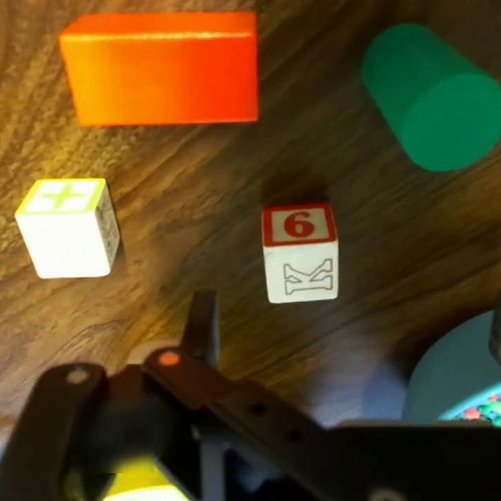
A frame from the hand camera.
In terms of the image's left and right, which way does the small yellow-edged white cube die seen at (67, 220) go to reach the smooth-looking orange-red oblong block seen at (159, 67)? Right
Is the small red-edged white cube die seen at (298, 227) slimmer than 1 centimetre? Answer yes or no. No
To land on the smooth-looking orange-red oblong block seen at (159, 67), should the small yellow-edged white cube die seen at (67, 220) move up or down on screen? Up
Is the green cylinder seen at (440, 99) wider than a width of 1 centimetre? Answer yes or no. Yes
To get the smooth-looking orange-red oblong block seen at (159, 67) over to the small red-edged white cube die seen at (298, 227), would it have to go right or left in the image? Right
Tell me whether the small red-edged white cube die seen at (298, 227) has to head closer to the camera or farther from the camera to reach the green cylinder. Closer
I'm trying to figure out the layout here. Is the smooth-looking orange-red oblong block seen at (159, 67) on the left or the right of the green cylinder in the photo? Left
